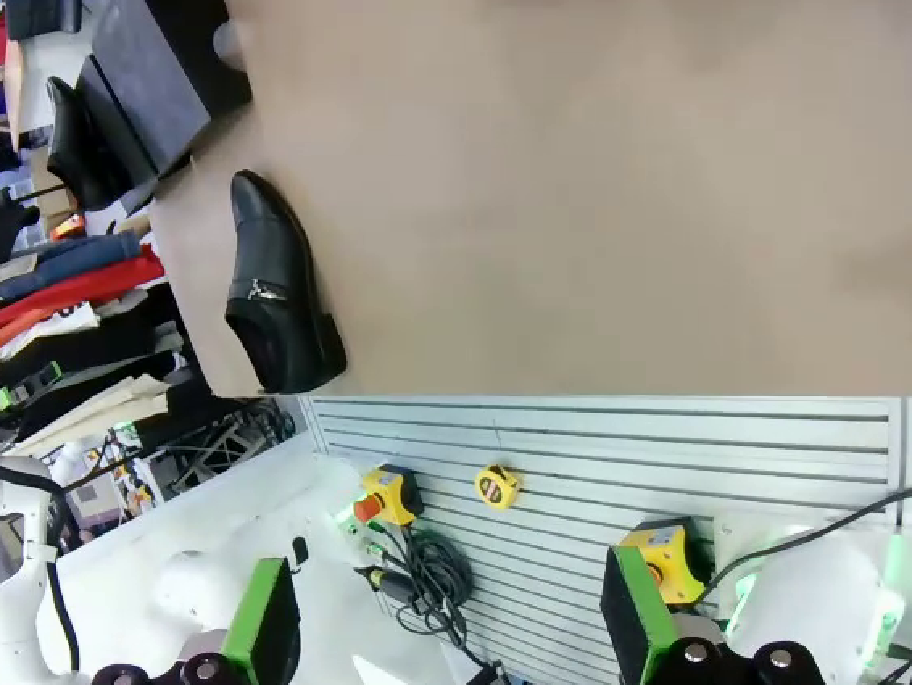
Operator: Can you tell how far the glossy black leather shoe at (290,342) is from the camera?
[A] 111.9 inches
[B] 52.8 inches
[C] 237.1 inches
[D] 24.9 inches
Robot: D
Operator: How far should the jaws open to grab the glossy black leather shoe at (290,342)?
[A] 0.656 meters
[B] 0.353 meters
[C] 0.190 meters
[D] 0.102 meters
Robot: D
